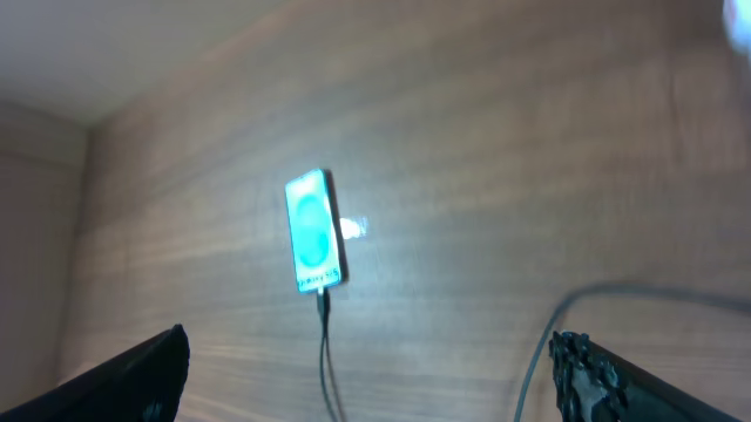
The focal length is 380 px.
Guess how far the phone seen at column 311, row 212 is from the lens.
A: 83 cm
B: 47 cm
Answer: B
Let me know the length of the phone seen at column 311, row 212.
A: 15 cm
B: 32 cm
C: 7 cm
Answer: A
